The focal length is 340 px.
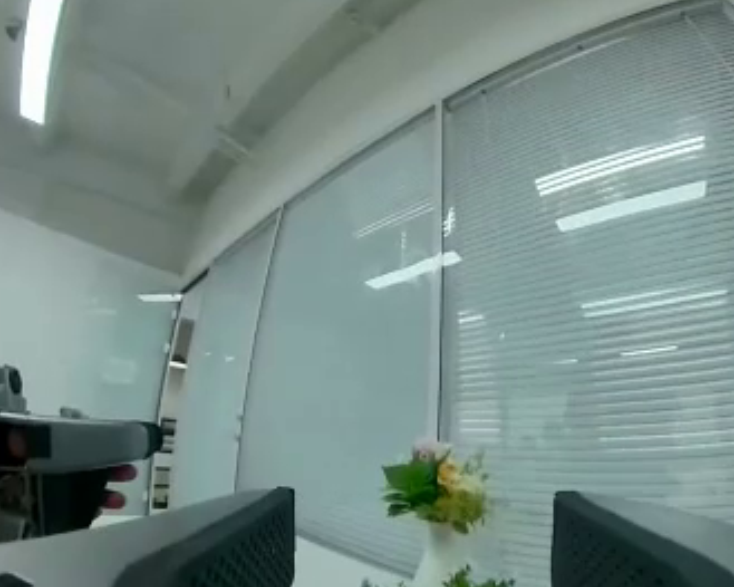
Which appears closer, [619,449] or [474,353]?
[619,449]

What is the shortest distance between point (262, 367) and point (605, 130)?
1.523 meters

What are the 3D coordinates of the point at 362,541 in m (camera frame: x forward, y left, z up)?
(0.791, 0.035, -0.671)

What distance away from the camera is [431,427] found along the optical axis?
769 millimetres

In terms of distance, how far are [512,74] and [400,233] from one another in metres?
0.714

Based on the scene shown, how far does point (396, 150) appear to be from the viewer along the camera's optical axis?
4.400 ft

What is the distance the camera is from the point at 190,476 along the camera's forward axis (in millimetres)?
1691

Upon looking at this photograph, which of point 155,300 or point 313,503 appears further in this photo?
point 155,300

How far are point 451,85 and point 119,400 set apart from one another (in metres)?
3.086

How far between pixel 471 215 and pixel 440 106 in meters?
0.581

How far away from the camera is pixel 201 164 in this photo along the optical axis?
9.804ft

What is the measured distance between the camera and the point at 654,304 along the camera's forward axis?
0.515m

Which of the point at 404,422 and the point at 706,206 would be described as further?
the point at 404,422

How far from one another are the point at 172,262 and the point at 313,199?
2145mm

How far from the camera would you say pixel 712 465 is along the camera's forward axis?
0.341m

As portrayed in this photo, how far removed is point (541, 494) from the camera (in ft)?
1.794

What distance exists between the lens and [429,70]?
4.614ft

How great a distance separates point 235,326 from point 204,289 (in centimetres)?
87.0

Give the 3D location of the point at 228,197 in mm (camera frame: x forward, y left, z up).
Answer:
(2842, 1189, 819)

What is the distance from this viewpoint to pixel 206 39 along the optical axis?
1.992 m

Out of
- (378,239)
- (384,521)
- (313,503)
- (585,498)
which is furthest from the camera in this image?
(378,239)

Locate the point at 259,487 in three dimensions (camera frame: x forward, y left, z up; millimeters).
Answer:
(1197, 441, -742)

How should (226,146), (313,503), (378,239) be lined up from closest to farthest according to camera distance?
(313,503), (378,239), (226,146)
